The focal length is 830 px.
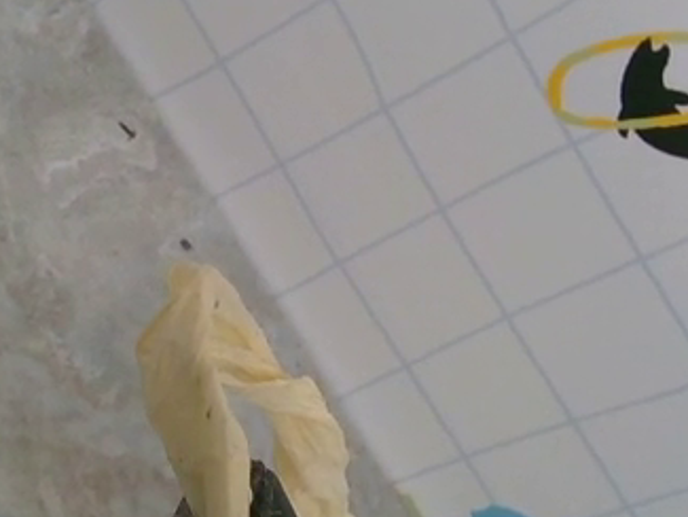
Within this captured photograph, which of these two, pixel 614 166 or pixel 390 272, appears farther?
pixel 390 272

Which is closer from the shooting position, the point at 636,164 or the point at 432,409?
the point at 636,164

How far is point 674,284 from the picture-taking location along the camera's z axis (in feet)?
1.63

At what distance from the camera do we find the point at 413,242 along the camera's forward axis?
51.7 cm

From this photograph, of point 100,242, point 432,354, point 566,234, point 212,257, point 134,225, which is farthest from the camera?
point 432,354

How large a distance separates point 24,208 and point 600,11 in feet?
1.03

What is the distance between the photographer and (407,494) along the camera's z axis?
1.875 ft

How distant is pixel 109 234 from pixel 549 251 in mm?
260

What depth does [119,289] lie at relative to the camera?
1.198 ft

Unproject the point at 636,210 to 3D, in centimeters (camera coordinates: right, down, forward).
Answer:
(16.0, -2.7, 48.7)

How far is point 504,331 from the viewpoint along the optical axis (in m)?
0.53

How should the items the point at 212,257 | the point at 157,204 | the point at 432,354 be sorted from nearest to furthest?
the point at 157,204
the point at 212,257
the point at 432,354

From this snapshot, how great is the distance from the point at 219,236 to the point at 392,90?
5.19 inches

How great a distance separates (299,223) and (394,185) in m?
0.07

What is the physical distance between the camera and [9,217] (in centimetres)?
32.0

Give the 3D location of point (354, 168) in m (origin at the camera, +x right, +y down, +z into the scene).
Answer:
(0.005, -0.055, 0.508)

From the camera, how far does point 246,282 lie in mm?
473

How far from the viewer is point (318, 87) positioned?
0.50m

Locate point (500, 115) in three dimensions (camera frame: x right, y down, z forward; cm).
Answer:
(8.7, -8.1, 48.3)

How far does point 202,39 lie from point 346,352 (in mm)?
219

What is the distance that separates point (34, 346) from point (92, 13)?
241 millimetres

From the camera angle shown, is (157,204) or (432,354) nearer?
(157,204)

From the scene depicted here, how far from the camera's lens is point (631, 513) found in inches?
21.54
